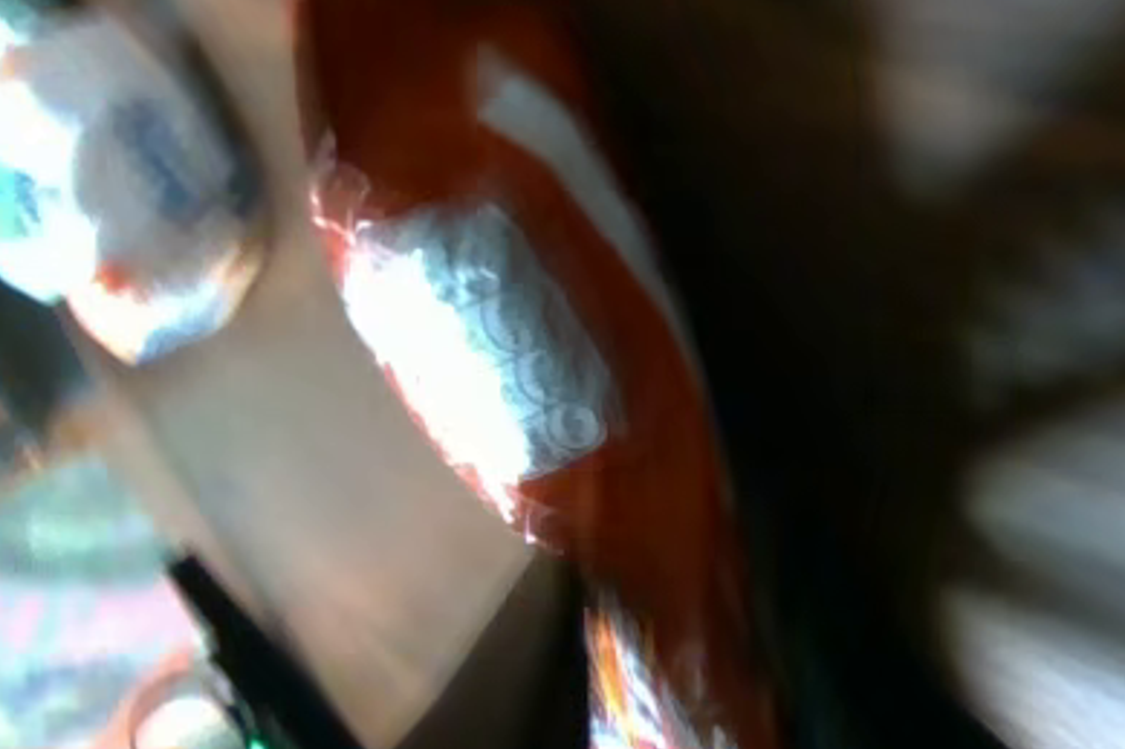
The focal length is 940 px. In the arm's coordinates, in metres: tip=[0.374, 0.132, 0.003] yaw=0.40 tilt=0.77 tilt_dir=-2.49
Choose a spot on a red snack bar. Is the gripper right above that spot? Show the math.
Red snack bar: pixel (510, 345)
Spot straight below the gripper: (753, 497)
Offset right in the picture ≈ -0.008 m
Offset up in the picture ≈ 0.033 m
Picture right, in the arm's axes = (cos(yaw), sin(yaw)) = (cos(0.40), sin(0.40)) = (0.921, 0.389)
Picture up, in the arm's axes = (-sin(yaw), cos(yaw)) = (-0.389, 0.921)
Move = offset right × picture right + offset up × picture up = -0.008 × (0.921, 0.389) + 0.033 × (-0.389, 0.921) = (-0.020, 0.027) m
Goal = tip + move = (0.374, 0.132) + (-0.020, 0.027) = (0.354, 0.159) m
Distance to move = √((-0.020)² + 0.027²) = 0.034 m
Lined up (within 0.02 m)? 0.034 ≥ 0.02, so no
